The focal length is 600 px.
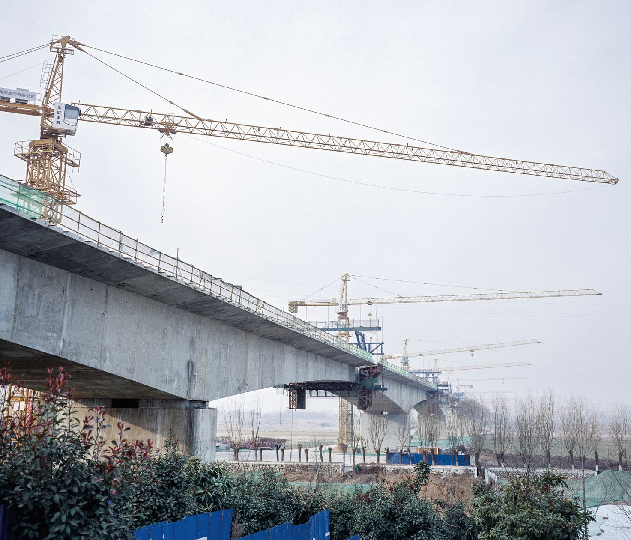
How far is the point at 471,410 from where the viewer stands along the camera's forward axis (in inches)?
3151

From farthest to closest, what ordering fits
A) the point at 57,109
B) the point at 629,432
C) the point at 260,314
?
the point at 629,432
the point at 57,109
the point at 260,314

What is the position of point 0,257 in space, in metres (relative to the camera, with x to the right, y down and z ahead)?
(-10.64, -0.42, 20.22)

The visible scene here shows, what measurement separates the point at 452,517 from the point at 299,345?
23.7 metres

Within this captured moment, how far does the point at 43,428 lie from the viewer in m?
8.80

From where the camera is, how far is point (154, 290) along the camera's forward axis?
27124 mm

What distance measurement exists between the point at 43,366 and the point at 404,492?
15.5 meters

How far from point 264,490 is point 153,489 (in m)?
5.12

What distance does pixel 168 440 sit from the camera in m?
19.2

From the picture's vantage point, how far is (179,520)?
14.1m

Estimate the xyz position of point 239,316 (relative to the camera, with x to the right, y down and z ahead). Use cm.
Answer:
(-422, 256, 3316)

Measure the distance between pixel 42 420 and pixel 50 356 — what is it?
575 inches

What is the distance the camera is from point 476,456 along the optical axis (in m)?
65.5

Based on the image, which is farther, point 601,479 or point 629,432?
point 629,432

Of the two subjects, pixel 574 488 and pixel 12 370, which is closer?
pixel 12 370

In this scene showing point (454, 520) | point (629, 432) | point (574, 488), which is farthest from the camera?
point (629, 432)

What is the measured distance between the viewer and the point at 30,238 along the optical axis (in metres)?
20.2

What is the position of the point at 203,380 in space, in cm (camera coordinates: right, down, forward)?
(-590, 583, 3169)

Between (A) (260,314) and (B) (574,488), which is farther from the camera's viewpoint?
(B) (574,488)

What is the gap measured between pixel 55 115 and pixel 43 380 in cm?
2937

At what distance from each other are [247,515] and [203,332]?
1402cm

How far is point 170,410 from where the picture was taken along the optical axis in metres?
31.0

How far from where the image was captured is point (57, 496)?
27.0 ft
